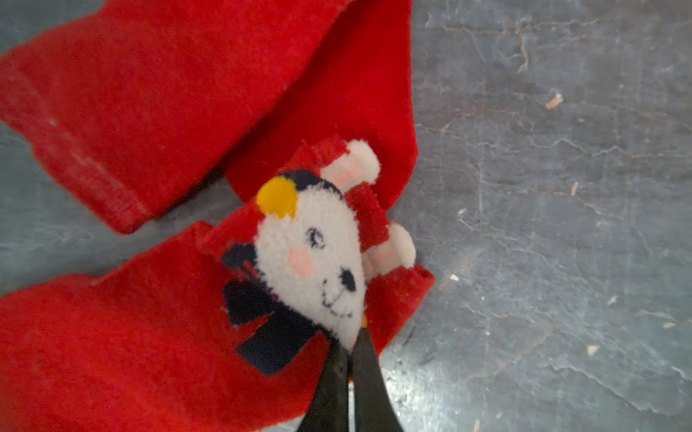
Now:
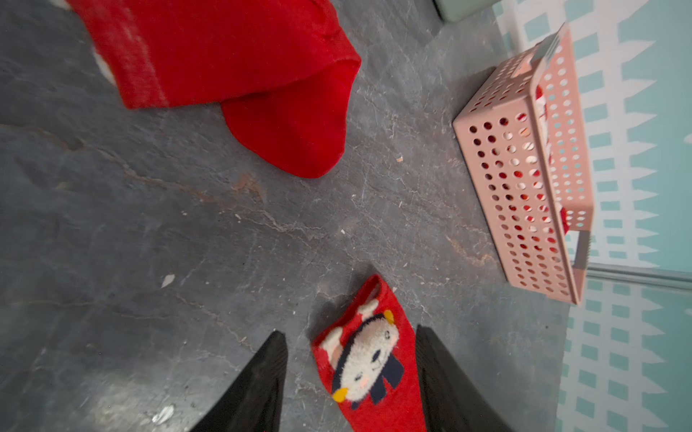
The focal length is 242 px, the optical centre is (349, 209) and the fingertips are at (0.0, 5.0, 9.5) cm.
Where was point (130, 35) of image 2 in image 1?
[82, 161]
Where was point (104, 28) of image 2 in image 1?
[62, 168]
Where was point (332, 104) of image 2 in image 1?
[381, 75]
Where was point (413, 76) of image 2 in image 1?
out of view
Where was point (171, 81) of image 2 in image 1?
[142, 186]
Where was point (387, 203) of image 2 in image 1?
[542, 199]
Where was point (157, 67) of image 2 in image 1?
[121, 179]
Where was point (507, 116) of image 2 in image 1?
out of view
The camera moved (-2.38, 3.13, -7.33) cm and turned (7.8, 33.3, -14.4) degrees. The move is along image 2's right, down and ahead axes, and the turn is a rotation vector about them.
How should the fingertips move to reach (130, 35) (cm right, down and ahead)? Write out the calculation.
Same point in image 1: (82, 161)
Lens distortion: small
With the camera's turn undone = (82, 161) rotated by (-7.8, -33.3, 14.4) degrees = (-835, -156)
Shift in x = -835 - 130 = -965 px
Pixels from centre = -835 - 349 = -1184 px
Depth = (focal length * move right - pixels from centre * move ahead) / shift = (242 * (-2.38) - (-1184) * (-7.33)) / (-965) = (-575.96 - 8678.72) / (-965) = -9254.68 / (-965) = 9.6 cm
Right of the camera: about -8.7 cm
Down from the camera: about -6.5 cm
From the fingertips = (right, down, depth) - fingertips = (-8.7, -6.5, 9.6) - (0.0, 5.0, 9.5) = (-8.7, -11.5, 0.1) cm
Between the fingers? no
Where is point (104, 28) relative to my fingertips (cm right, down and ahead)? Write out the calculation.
Same point in image 1: (62, 168)
Lens distortion: small
With the camera's turn undone = (62, 168) rotated by (-7.8, -33.3, 14.4) degrees = (-1151, -226)
Shift in x = -1151 - 104 = -1255 px
Pixels from centre = -1151 - 349 = -1500 px
Depth = (focal length * move right - pixels from centre * move ahead) / shift = (242 * (-2.38) - (-1500) * (-7.33)) / (-1255) = (-575.96 - 10995) / (-1255) = -11570.96 / (-1255) = 9.2 cm
Right of the camera: about -9.4 cm
Down from the camera: about -6.5 cm
From the fingertips = (right, down, depth) - fingertips = (-9.4, -6.5, 9.2) - (0.0, 5.0, 9.5) = (-9.4, -11.5, -0.3) cm
Between the fingers? no
